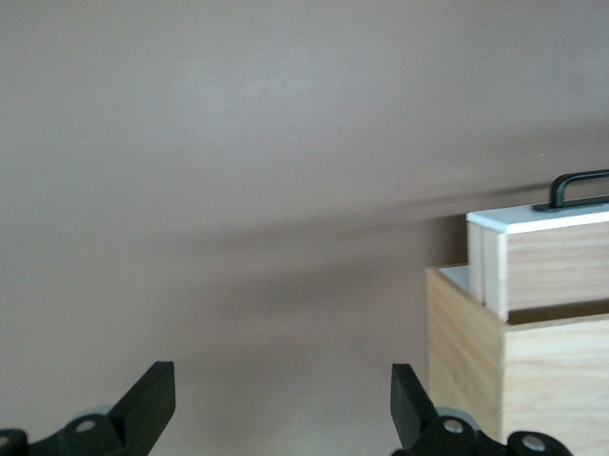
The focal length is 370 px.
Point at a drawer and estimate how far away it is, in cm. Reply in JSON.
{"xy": [552, 261], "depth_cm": 37.7}
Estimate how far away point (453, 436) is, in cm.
9.9
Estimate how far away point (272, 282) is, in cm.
53.8
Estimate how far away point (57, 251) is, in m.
0.506
